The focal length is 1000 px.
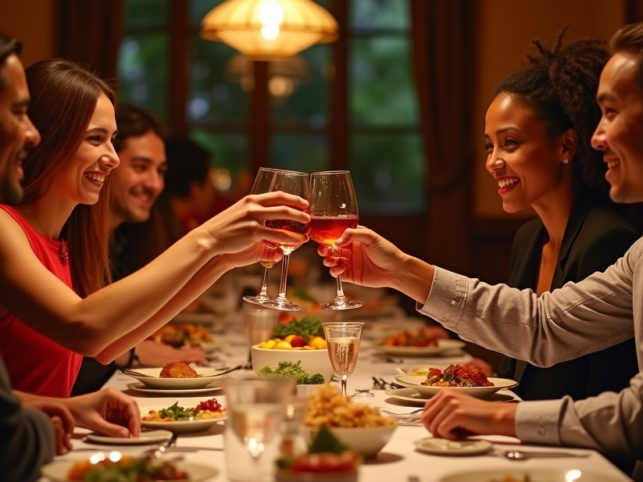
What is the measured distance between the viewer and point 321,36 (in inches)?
208

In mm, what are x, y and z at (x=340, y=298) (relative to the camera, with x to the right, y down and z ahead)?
(48, 149, 2592)

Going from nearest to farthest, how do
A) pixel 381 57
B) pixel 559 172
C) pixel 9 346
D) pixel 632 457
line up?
pixel 632 457, pixel 9 346, pixel 559 172, pixel 381 57

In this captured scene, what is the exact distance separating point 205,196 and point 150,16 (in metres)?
2.72

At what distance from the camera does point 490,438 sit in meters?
2.03

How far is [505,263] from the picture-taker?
8169mm

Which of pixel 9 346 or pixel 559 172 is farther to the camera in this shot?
pixel 559 172

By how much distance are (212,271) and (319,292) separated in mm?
3231

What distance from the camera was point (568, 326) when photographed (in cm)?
255

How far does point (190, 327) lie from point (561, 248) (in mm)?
1488

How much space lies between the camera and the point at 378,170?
850 centimetres

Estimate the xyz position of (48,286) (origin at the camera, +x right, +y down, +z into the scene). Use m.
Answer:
(-0.60, 0.10, 2.21)

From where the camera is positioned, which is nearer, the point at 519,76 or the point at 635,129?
the point at 635,129

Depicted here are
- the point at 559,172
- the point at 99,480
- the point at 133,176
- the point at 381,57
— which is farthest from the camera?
the point at 381,57

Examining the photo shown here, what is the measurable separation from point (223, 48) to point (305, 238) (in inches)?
251

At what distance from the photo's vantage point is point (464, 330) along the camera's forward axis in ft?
8.70

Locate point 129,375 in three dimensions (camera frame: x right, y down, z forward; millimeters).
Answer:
(-502, 351, 2624)

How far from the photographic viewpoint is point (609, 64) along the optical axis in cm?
205

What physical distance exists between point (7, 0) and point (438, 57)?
352cm

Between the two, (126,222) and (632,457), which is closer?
(632,457)

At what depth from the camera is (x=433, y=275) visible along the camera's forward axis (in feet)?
8.62

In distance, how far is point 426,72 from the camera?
26.7ft

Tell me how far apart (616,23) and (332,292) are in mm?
3438
